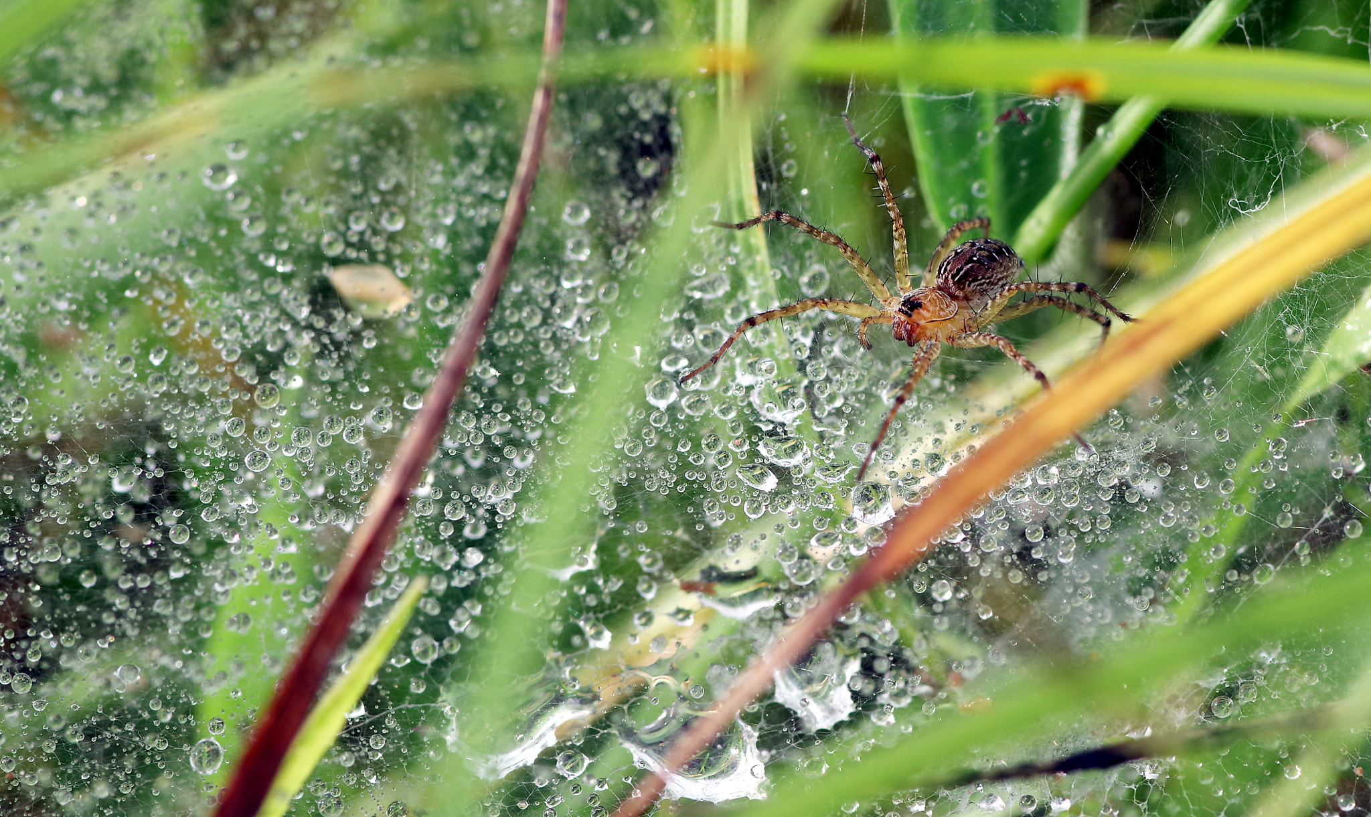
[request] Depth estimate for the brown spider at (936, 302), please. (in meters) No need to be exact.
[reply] 0.07 meters
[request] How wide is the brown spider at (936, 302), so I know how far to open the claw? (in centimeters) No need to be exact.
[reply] 3 centimeters
